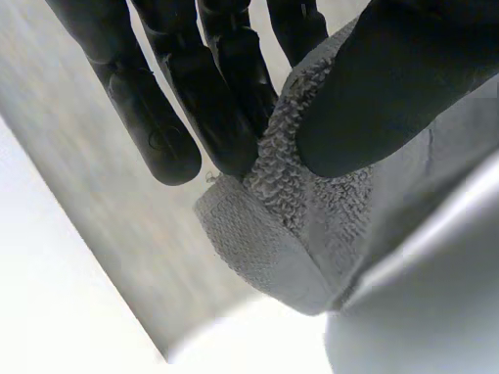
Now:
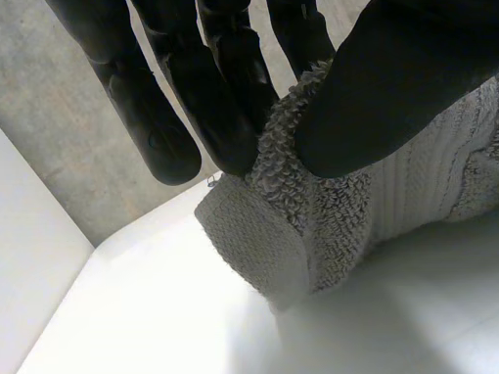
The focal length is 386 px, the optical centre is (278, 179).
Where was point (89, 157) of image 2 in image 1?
[176, 282]
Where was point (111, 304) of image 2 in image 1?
out of view
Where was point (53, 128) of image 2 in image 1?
[143, 254]
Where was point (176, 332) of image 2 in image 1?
out of view
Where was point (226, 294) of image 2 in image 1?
out of view
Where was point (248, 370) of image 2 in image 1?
out of view
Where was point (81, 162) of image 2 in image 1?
[168, 287]
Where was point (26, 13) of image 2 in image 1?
[127, 148]
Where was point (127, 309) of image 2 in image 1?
out of view
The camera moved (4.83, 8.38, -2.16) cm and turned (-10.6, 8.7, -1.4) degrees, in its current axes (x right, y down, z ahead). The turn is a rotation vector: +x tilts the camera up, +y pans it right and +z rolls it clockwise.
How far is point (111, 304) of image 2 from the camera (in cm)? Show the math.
In image 1: out of view, so can't triangulate
Depth: about 39.3 cm
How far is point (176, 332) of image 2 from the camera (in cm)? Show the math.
In image 1: out of view, so can't triangulate
Depth: about 28.1 cm
